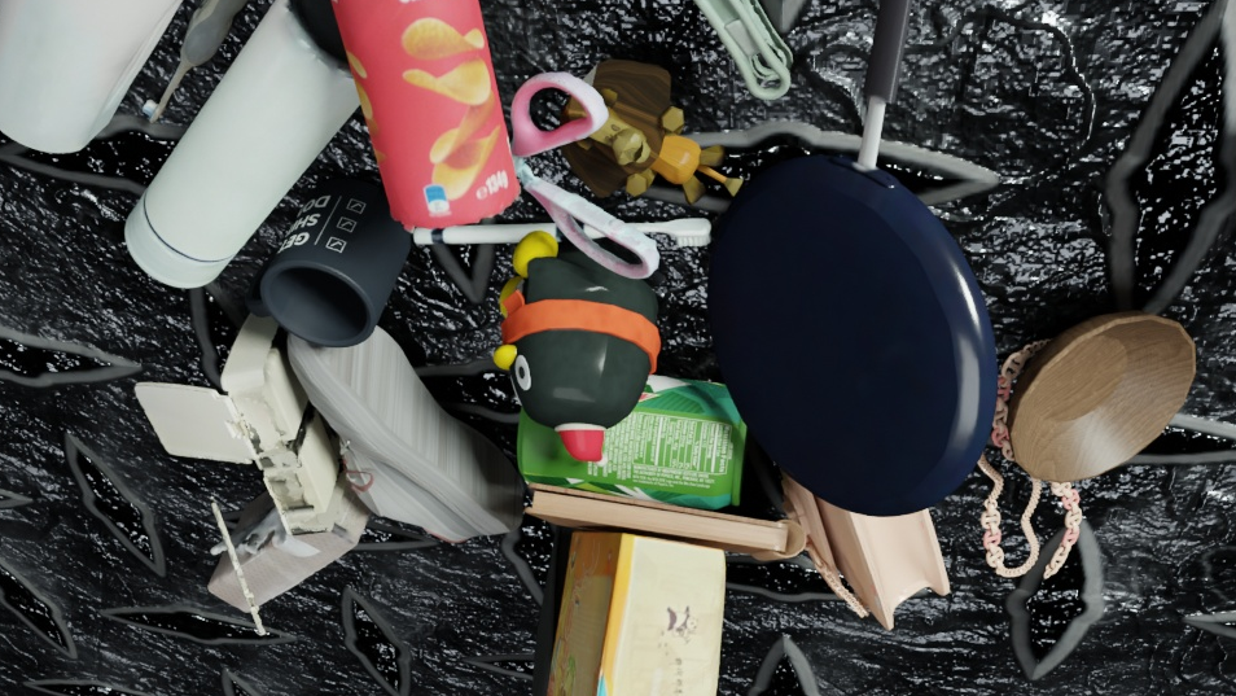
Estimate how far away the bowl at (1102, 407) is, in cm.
68.5
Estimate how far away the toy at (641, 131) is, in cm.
62.0
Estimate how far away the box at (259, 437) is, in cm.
78.4
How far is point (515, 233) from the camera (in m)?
0.710
